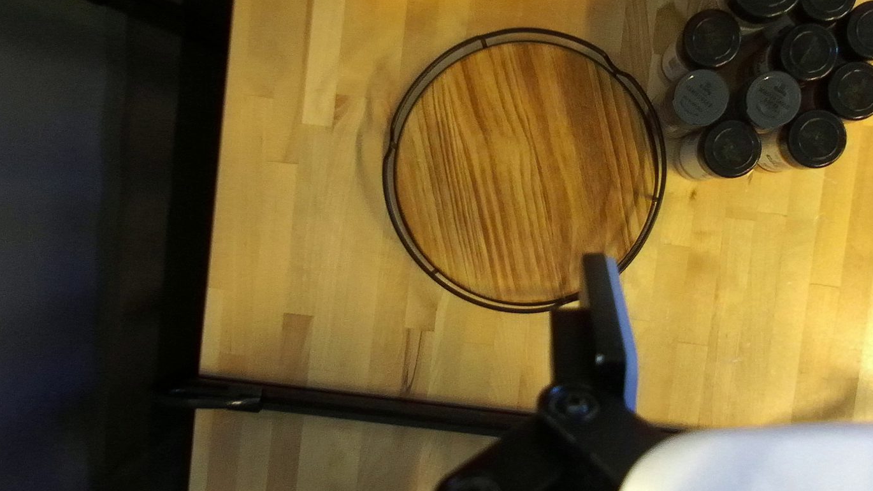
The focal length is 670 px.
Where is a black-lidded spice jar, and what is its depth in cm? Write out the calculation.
Location: (703, 48)
Opposite edges: (691, 17), (706, 68)
Apparent size = √((706 − 691)² + (68 − 17)²) = 53 px
Physical size ≈ 4.0 cm
Distance from the camera = focal length × physical size ÷ apparent size = 670 × 4.0 ÷ 53 = 50.6 cm
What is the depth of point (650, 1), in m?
0.602
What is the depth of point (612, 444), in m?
0.097
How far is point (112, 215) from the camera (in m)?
0.697
